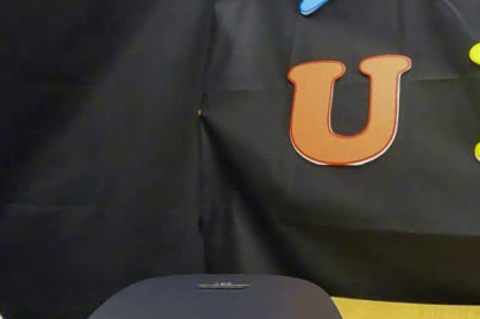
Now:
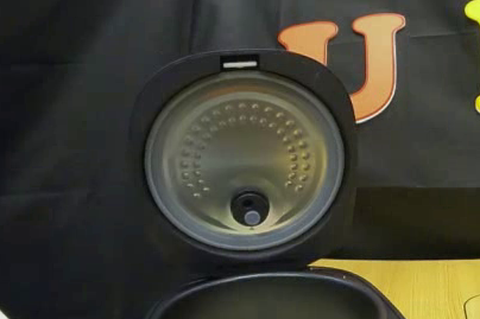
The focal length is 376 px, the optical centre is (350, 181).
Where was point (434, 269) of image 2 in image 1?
[421, 312]
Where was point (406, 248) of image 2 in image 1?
[397, 290]
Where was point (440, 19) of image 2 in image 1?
[445, 62]
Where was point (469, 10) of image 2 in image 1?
[474, 53]
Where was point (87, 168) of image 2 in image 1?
[95, 187]
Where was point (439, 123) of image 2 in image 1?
[437, 169]
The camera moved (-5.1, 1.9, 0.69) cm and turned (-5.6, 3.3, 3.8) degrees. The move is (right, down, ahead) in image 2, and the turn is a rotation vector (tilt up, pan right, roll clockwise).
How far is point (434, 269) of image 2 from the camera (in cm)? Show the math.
In image 1: (421, 312)
Lens distortion: too large to triangulate
Estimated depth ~ 68.9 cm
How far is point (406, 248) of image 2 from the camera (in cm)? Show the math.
In image 1: (397, 290)
Lens distortion: too large to triangulate
Estimated depth ~ 78.0 cm
